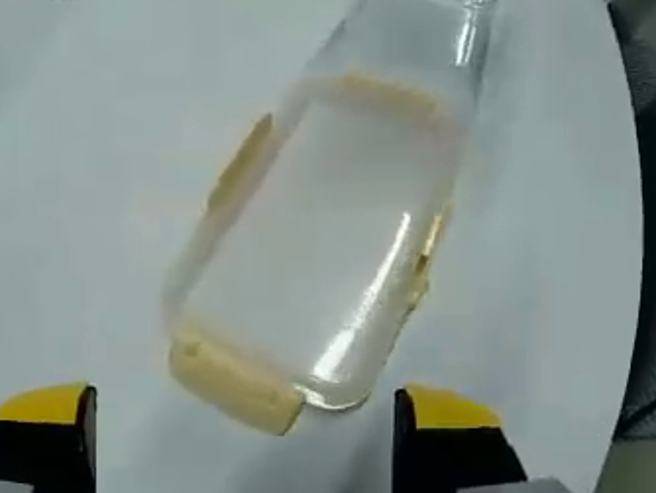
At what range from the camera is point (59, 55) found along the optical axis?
288 millimetres

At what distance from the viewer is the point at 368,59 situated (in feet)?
0.871

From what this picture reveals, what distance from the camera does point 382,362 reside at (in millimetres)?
178

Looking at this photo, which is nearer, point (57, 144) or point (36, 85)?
point (57, 144)

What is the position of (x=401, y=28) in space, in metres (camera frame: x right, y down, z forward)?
(0.062, -0.162, 0.283)

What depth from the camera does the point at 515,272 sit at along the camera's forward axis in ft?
0.645

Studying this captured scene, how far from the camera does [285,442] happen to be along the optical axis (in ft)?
0.534

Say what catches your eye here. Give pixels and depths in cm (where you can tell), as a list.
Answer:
- clear container tub (435,32)
- white table (18,146): 23.8 cm
- clear lid (315,240)

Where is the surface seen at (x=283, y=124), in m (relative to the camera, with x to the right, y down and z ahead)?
(-0.025, -0.072, 0.238)

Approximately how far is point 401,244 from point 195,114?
0.495ft

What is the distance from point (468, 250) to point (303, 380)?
0.331ft

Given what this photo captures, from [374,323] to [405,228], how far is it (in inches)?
2.00

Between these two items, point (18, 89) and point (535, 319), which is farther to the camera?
point (18, 89)

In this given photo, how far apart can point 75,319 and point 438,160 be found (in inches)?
8.43

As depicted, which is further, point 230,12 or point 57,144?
point 230,12

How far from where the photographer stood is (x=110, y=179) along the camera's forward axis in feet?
0.731

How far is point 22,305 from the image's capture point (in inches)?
7.29

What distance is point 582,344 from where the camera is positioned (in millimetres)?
178
